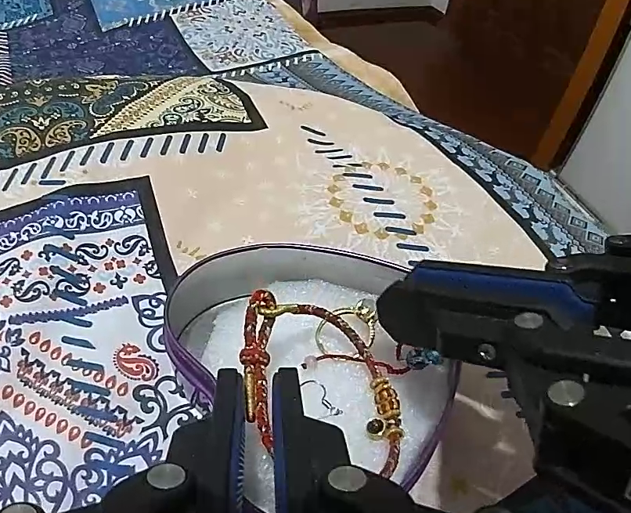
Looking through the camera, the small earring hook at <326, 404> is about 14.7 cm away.
Of the point at <30, 92> and the point at <147, 406>, the more distant from the viewpoint is the point at <30, 92>.
From the viewpoint of this photo, the point at <79, 41> is 46.3 cm away.
From the viewpoint of this photo, the point at <486, 464> is 15.0 cm away.
